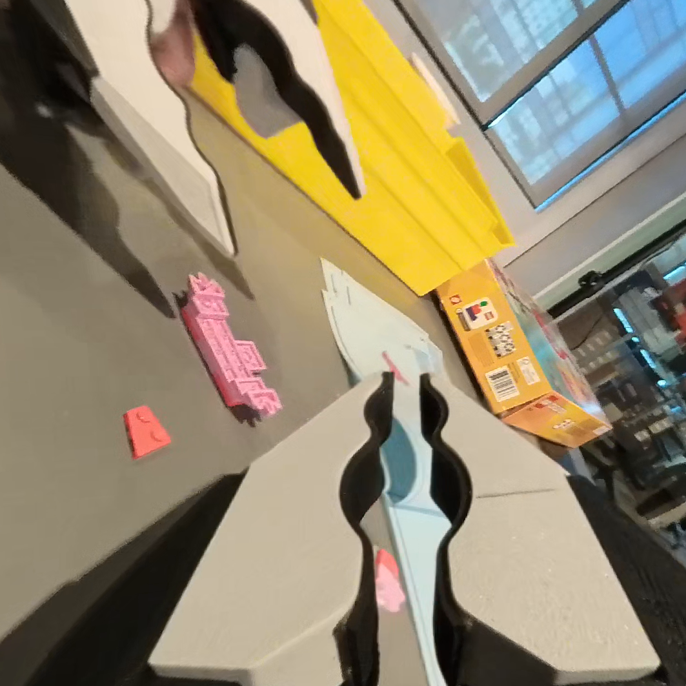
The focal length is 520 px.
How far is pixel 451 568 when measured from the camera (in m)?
0.07

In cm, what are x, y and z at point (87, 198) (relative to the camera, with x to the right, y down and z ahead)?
(-10.3, -5.6, 24.8)

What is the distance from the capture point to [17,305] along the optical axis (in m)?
0.19

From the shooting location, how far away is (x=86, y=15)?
0.19m

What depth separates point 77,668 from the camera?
6.4cm

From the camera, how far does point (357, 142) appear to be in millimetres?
410

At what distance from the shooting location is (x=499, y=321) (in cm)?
50.4

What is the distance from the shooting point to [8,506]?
145 millimetres

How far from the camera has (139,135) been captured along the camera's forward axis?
0.644 feet

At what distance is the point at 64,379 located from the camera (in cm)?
18.2

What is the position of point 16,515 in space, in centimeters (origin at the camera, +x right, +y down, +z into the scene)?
(-8.5, 4.8, 14.5)
